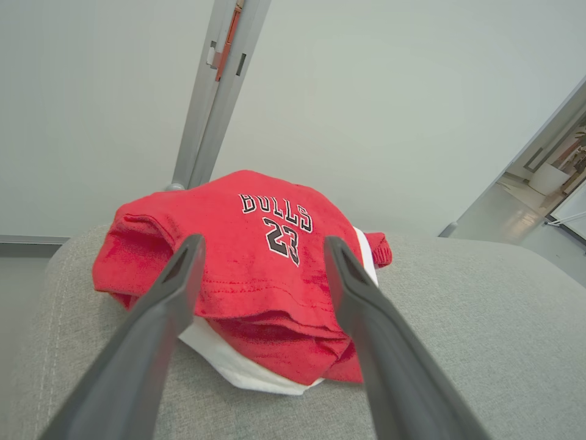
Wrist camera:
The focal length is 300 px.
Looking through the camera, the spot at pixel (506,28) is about 67.6 centimeters away.
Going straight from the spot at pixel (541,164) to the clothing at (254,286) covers 515.3 centimeters.
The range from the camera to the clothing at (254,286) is 16.1 centimeters.
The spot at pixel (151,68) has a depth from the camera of 44.0 centimeters.
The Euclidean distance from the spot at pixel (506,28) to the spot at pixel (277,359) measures 84.2 centimeters.
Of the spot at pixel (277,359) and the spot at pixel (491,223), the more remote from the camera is the spot at pixel (491,223).
